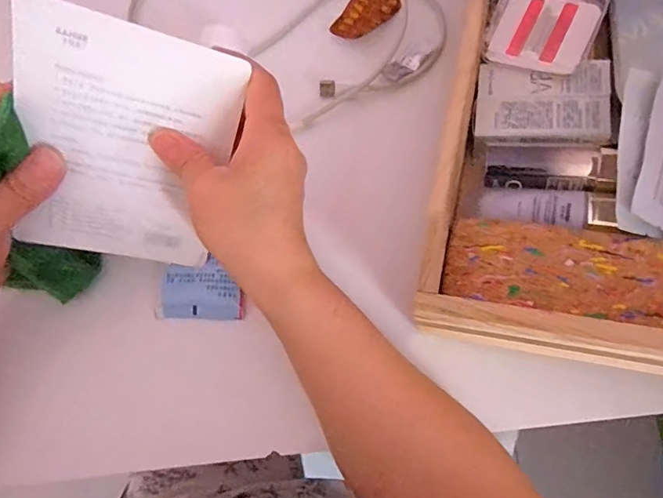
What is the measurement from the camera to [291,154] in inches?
10.70

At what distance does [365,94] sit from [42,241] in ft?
0.824

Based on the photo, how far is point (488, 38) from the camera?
0.360 m

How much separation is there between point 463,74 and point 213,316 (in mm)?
236

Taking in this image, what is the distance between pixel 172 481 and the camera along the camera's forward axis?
0.508 meters

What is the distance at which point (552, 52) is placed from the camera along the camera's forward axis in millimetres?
346

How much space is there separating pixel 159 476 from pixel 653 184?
526mm

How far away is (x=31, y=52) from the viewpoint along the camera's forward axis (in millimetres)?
254

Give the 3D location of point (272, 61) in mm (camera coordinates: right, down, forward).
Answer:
(-46, -148, 394)

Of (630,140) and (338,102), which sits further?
(338,102)

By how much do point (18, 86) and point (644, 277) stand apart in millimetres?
354

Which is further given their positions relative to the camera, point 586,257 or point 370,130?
point 370,130

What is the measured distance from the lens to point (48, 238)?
1.016ft

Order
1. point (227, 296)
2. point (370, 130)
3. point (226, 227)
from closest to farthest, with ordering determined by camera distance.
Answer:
1. point (226, 227)
2. point (227, 296)
3. point (370, 130)

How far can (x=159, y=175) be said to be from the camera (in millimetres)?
298

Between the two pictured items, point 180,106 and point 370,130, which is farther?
point 370,130

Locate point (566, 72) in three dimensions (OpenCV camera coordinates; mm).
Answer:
(166, -124, 338)

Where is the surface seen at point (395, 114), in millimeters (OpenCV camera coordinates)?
(51, -106, 386)

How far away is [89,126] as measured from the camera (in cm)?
27.8

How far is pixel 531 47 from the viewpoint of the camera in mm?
352

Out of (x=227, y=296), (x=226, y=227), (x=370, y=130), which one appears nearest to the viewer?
(x=226, y=227)

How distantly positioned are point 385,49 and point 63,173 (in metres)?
0.260

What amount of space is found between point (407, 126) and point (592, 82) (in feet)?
0.436
